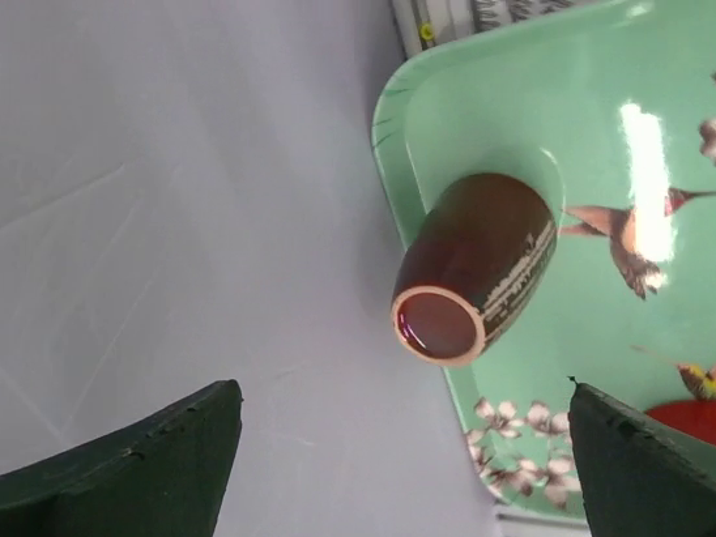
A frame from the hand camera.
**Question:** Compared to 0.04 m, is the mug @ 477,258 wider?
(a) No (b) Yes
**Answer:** b

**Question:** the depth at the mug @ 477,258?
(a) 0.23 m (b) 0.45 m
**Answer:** a

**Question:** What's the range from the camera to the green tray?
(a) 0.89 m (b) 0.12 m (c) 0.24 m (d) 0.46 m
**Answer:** c

